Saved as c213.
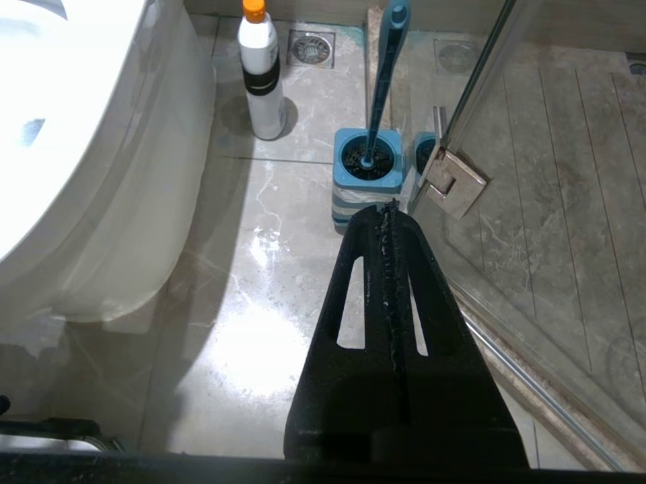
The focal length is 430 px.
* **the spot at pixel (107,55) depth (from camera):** 39.9 cm
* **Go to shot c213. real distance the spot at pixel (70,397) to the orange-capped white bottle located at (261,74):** 57.8 cm
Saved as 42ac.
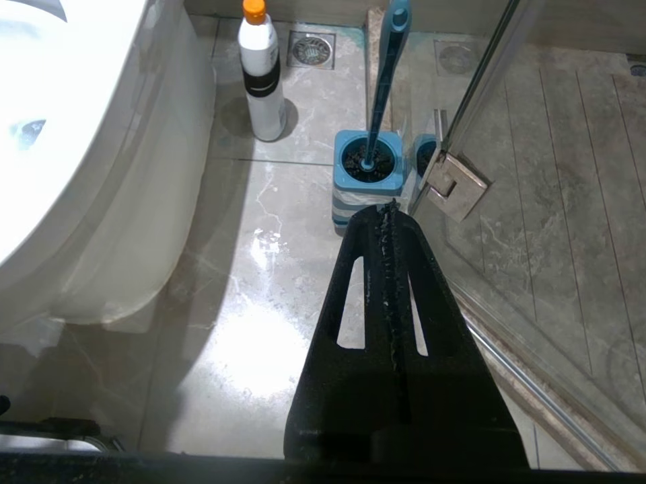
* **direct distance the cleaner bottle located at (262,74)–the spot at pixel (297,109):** 19.7 cm
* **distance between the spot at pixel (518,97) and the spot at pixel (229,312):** 53.9 cm
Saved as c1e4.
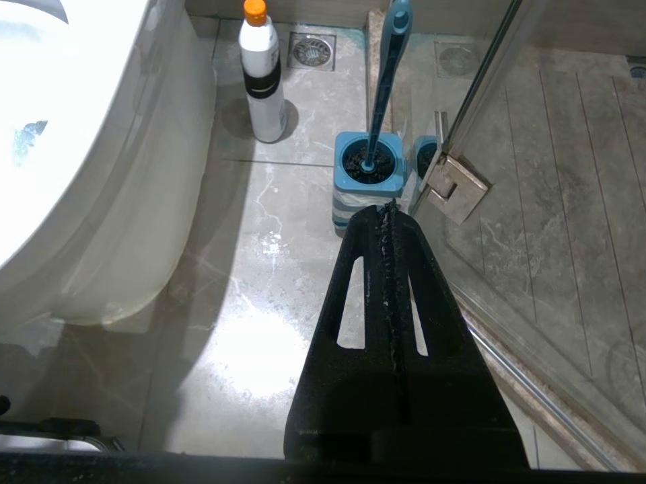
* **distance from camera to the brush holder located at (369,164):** 64.4 cm
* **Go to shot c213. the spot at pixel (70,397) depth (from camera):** 66.7 cm
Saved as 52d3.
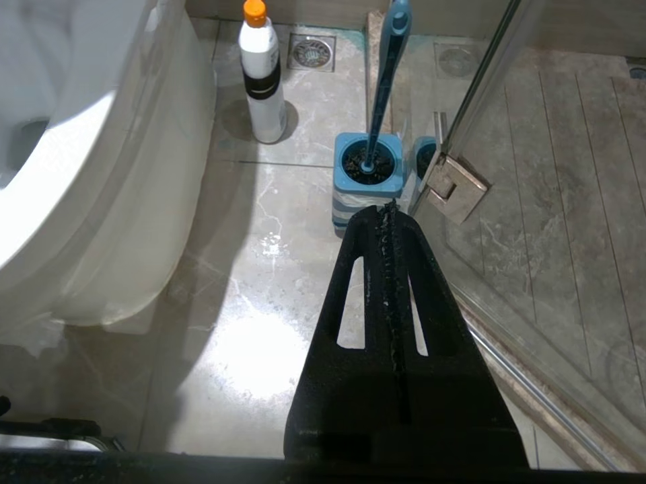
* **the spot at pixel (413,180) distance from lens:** 57.9 cm
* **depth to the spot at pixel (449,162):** 45.1 cm
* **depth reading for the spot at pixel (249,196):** 79.8 cm
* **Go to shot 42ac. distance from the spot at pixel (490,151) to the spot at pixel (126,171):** 37.2 cm
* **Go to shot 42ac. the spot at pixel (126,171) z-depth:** 46.5 cm
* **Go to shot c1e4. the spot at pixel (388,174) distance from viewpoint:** 64.4 cm
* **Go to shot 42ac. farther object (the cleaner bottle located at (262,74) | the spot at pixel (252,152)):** the spot at pixel (252,152)
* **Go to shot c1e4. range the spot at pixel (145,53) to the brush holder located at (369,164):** 33.2 cm
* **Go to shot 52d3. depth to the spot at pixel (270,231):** 77.5 cm
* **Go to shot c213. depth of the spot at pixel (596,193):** 36.3 cm
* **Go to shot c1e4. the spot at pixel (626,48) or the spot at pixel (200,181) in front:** the spot at pixel (626,48)
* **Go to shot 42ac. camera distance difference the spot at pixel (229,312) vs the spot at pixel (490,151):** 30.9 cm
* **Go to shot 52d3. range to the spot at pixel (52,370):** 68.4 cm
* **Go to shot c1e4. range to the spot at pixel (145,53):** 43.0 cm
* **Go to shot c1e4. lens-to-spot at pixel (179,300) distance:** 72.2 cm
